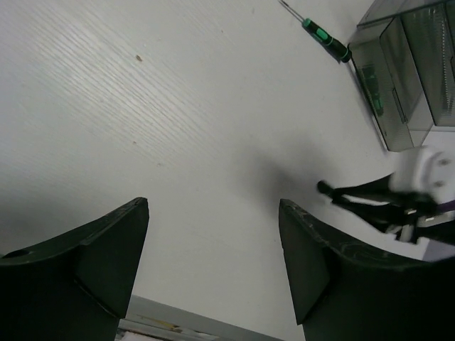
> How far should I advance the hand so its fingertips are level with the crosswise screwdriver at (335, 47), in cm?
30.9cm
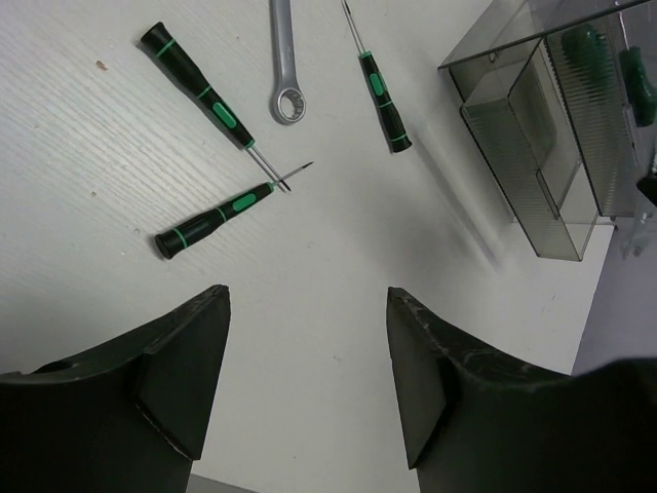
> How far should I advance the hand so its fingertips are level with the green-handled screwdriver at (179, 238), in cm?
9.4cm
